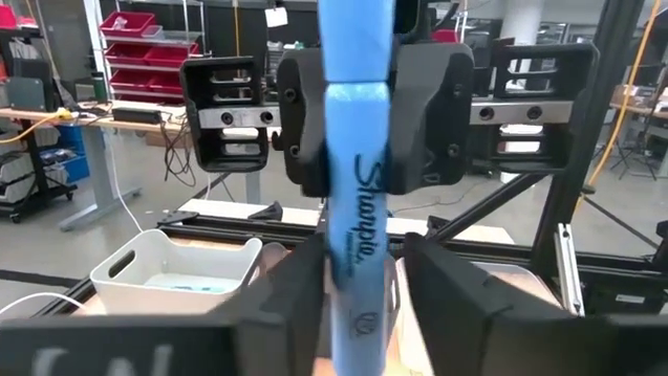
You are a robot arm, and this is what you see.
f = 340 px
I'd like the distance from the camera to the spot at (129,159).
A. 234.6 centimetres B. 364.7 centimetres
B. 364.7 centimetres

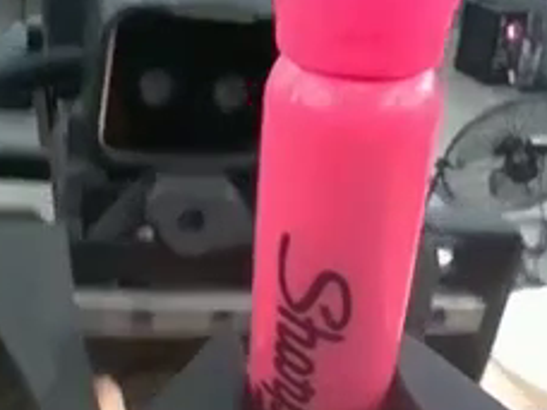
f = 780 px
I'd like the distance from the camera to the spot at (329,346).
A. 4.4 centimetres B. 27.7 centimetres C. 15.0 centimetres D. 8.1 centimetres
D. 8.1 centimetres

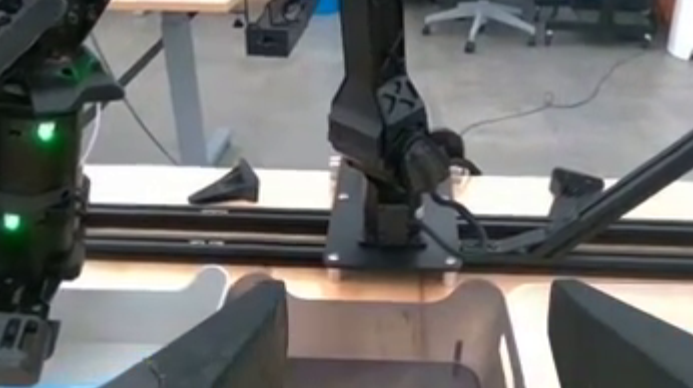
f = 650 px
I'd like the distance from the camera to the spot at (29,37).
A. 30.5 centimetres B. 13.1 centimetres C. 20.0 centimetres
A. 30.5 centimetres

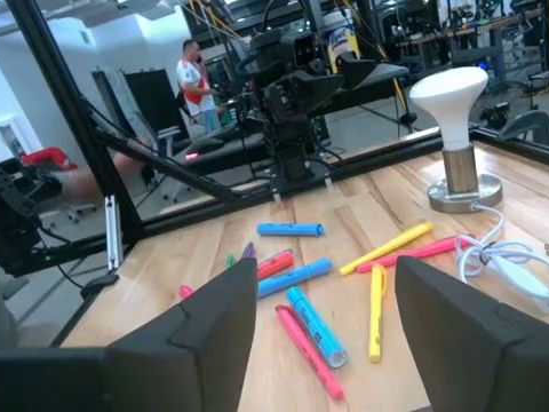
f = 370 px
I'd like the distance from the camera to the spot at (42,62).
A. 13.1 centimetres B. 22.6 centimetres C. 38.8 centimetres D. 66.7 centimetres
D. 66.7 centimetres

